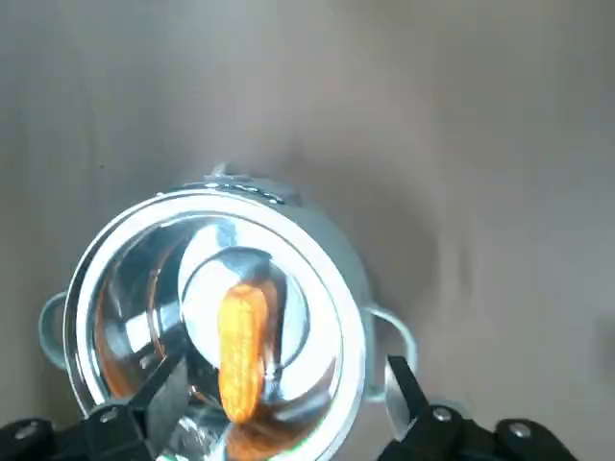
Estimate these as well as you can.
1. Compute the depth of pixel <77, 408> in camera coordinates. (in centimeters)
44.9 centimeters
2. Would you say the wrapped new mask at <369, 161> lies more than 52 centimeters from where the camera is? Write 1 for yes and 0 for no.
no wrapped new mask visible
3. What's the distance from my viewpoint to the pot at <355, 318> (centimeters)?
25.1 centimeters
